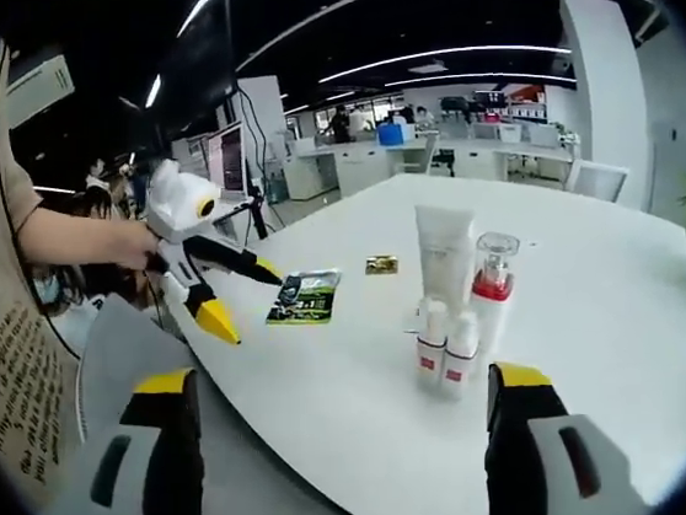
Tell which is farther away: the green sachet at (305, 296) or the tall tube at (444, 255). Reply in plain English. Comparing the tall tube at (444, 255) and the green sachet at (305, 296), the more distant object is the green sachet.
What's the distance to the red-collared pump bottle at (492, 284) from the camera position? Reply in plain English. The range from the camera to the red-collared pump bottle at (492, 284) is 207 millimetres.
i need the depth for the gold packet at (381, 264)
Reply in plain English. The z-distance from the camera to the gold packet at (381, 264) is 530 millimetres.
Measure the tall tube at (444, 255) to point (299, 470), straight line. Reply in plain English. In the real scene, the tall tube at (444, 255) and point (299, 470) are separated by 267 millimetres, point to point.
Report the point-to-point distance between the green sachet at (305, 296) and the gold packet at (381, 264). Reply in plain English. The Euclidean distance from the green sachet at (305, 296) to the gold packet at (381, 264) measures 170 millimetres.
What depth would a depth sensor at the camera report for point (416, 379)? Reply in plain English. From where the picture was taken, point (416, 379) is about 279 millimetres away.
